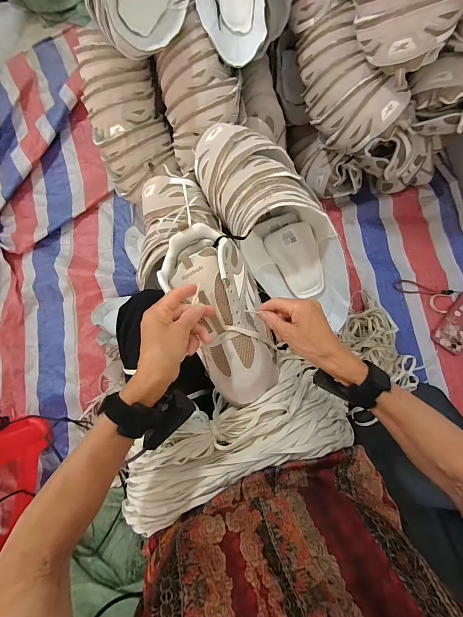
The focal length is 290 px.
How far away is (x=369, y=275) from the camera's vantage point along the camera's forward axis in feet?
2.528

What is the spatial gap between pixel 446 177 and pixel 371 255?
29.7cm

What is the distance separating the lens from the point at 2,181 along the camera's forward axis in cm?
84.8

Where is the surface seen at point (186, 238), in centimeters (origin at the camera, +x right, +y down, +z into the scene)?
(-6.8, -10.6, 43.4)

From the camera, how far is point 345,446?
1.300 feet

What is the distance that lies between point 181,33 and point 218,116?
0.164 m

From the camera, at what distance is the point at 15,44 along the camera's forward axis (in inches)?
37.64

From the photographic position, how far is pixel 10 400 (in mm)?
756

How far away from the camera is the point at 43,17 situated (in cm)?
97.8

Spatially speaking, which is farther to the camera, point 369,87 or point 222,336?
point 369,87

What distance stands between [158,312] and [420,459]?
0.334 meters

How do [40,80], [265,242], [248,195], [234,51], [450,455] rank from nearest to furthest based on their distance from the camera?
[450,455], [248,195], [265,242], [234,51], [40,80]

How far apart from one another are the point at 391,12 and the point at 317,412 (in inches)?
24.34

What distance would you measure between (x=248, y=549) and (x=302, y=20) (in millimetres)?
901

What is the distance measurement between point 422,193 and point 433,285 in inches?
10.44

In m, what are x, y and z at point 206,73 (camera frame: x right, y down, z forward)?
(-0.049, -0.464, 0.566)

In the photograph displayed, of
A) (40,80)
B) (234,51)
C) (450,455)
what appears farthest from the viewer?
(40,80)

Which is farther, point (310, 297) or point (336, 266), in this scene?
point (310, 297)

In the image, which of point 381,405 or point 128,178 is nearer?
point 381,405

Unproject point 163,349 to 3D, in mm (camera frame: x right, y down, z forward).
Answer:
(-73, 43, 305)

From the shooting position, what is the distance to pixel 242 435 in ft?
1.246

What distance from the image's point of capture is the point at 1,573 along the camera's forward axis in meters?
0.238

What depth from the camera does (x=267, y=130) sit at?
2.118ft
